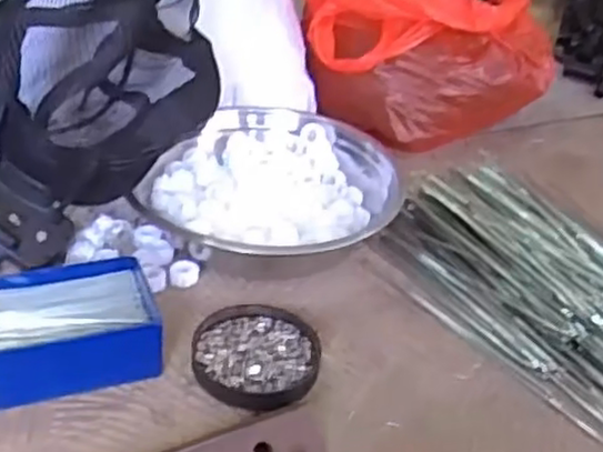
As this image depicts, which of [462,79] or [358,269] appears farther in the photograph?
[462,79]

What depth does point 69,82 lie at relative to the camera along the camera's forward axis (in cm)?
52.8

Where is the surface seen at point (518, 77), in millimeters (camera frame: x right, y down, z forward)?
(225, -154, 819)

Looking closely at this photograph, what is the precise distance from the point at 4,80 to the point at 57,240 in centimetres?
11.9

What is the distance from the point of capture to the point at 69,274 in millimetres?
526

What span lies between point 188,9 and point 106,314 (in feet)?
0.884

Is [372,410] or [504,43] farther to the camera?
[504,43]

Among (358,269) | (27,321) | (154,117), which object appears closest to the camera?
(27,321)

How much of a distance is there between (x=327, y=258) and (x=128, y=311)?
0.618ft

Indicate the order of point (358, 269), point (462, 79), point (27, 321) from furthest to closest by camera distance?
point (462, 79) → point (358, 269) → point (27, 321)

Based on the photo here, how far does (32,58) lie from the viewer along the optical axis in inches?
21.89

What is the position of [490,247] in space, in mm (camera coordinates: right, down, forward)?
(153, 17, 640)

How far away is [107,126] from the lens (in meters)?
0.538

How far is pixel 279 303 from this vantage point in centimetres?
58.7

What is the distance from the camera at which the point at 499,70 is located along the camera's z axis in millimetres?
800

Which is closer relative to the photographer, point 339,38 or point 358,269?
point 358,269

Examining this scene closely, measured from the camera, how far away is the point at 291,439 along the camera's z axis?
466mm

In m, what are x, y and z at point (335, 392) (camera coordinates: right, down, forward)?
(0.022, 0.109, 0.515)

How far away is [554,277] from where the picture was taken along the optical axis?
0.605 metres

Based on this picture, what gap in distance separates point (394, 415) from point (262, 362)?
94 millimetres

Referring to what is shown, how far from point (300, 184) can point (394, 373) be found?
0.682 feet

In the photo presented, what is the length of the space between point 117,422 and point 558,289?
33.5 centimetres

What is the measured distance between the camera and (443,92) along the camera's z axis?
0.793m
